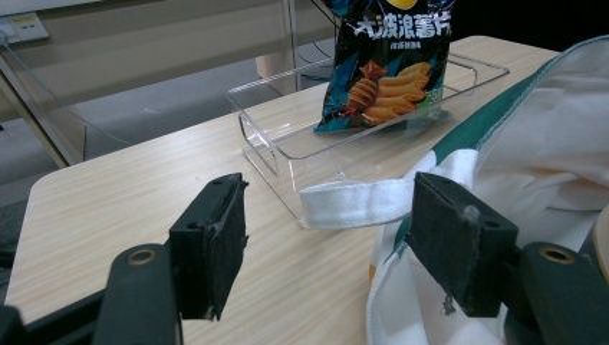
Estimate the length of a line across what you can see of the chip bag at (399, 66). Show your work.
Real size ≈ 11.7 cm
Edge pixels: (333, 66), (444, 66)
Apparent size = 444 - 333 = 111 px
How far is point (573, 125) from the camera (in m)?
0.226
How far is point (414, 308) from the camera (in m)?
0.144
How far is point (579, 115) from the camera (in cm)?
22.3
